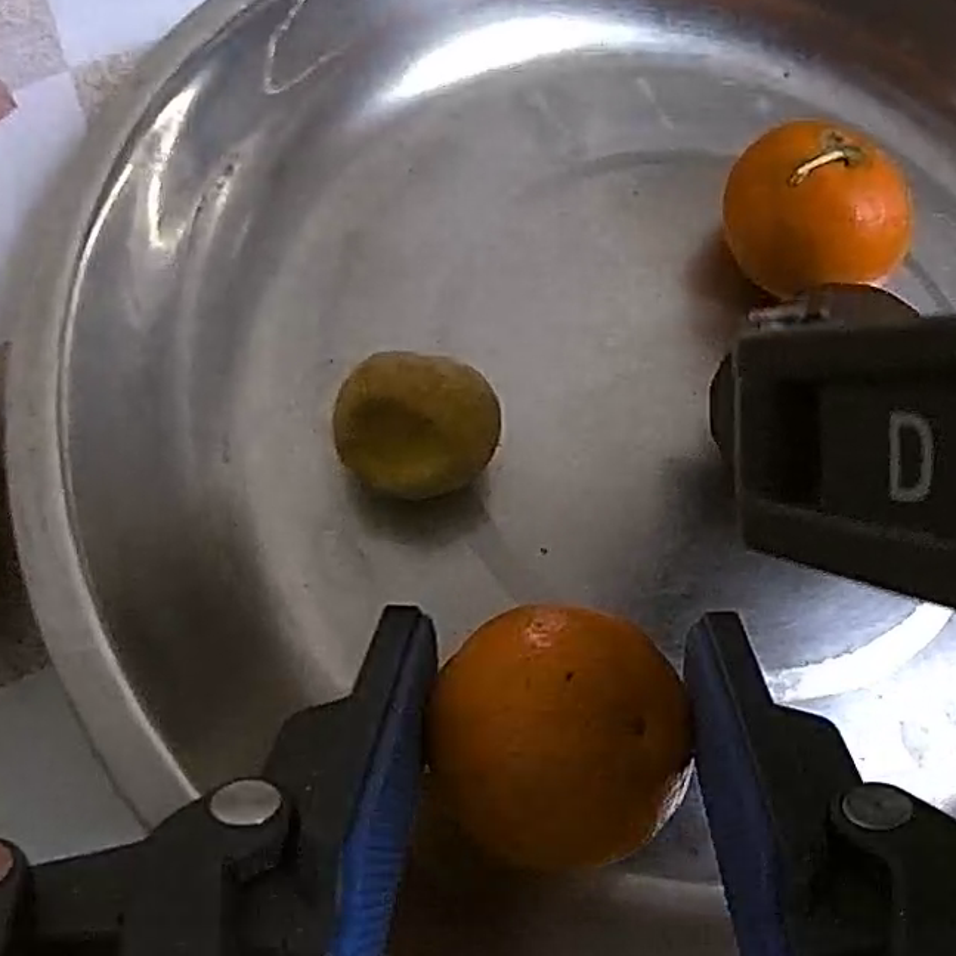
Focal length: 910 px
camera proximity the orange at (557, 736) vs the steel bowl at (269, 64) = orange
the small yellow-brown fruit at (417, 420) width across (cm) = 2.5
